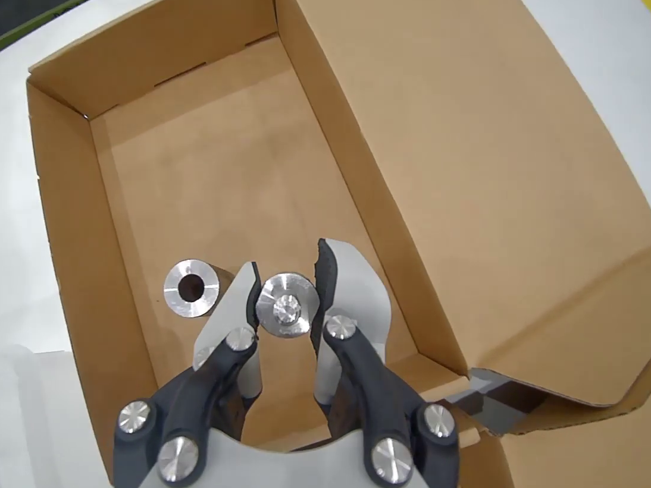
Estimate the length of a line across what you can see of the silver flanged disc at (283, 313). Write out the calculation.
True span ≈ 2.5 cm
Edge pixels: (275, 335), (298, 274)
Span in pixels = √((298 − 275)² + (335 − 274)²) = 65 px
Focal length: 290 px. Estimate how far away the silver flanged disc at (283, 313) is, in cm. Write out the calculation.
Distance = focal length × true span ÷ span in pixels = 290 × 2.5 ÷ 65 = 11.2 cm
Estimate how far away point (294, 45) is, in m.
0.223
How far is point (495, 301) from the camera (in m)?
0.155
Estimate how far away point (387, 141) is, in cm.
16.7
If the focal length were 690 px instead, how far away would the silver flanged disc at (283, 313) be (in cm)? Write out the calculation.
Distance = focal length × true span ÷ span in pixels = 690 × 2.5 ÷ 65 = 26.5 cm
